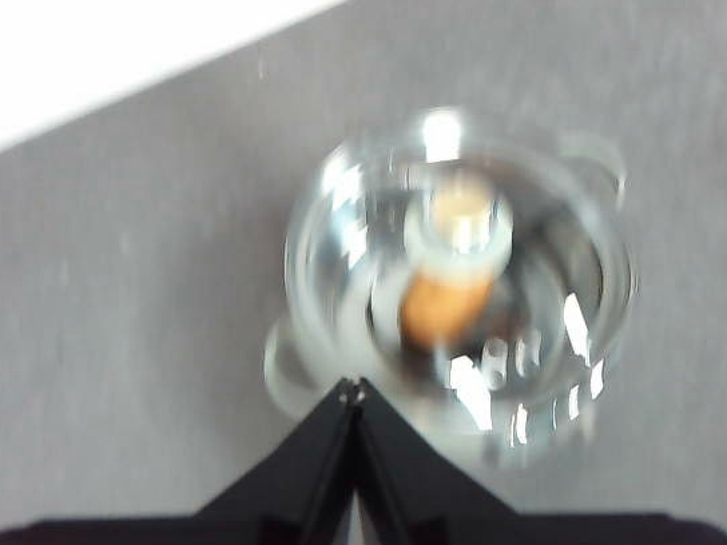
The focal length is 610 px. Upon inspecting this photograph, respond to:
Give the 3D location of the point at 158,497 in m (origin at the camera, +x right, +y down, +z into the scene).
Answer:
(-0.169, 0.186, 0.499)

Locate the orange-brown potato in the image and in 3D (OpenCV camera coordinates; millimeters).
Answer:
(444, 306), at (59, 25, 440)

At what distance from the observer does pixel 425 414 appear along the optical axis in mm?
385

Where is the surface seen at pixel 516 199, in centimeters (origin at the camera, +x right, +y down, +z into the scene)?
(11.9, -5.7, 47.4)

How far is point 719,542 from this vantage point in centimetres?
5.5

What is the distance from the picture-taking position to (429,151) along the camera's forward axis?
0.470 metres

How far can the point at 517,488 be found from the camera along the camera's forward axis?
0.484 metres

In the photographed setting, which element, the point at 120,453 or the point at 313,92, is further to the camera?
the point at 313,92

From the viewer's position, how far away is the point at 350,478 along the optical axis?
117 millimetres

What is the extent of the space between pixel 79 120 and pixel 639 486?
0.676m

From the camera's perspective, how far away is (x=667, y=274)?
0.560 m

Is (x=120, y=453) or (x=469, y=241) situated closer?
(x=469, y=241)

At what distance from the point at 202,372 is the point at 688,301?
43.9 centimetres

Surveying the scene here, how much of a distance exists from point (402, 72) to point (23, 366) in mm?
496

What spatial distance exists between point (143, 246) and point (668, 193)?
52.2 cm

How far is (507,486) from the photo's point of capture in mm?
485

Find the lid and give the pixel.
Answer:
(449, 277)

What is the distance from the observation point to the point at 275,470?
3.52 inches

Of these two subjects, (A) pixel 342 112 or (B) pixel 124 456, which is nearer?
(B) pixel 124 456
